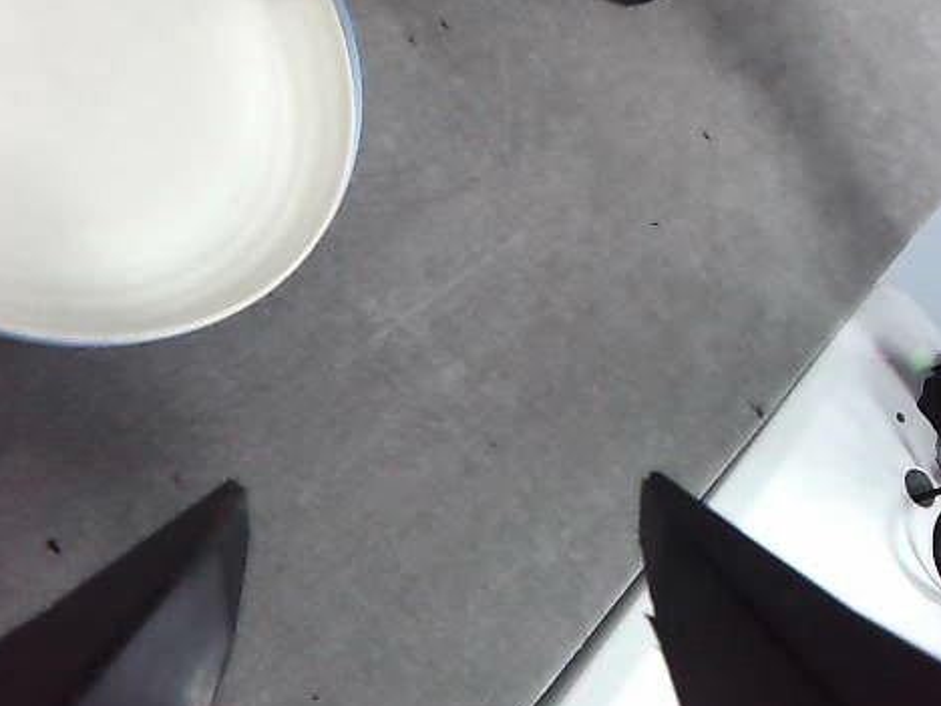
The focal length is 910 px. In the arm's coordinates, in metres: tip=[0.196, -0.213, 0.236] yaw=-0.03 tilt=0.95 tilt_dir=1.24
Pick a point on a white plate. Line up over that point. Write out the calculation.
White plate: at (33, 65)
Spot straight below the gripper: (192, 695)
Error right in the picture ≈ -0.084 m
Error up in the picture ≈ 0.165 m
Picture right, in the arm's axes = (cos(yaw), sin(yaw)) = (cos(-0.03), sin(-0.03)) = (1.000, -0.030)
Picture up, in the arm's axes = (-sin(yaw), cos(yaw)) = (0.030, 1.000)
Move = error right * picture right + error up * picture up = -0.084 * (1.000, -0.030) + 0.165 * (0.030, 1.000) = (-0.079, 0.168) m
New position = tip + move = (0.196, -0.213) + (-0.079, 0.168) = (0.117, -0.045) m
Distance to move = sqrt((-0.079)^2 + 0.168^2) = 0.186 m
Lined up already (within 0.02 m)? 0.186 >= 0.02, so no
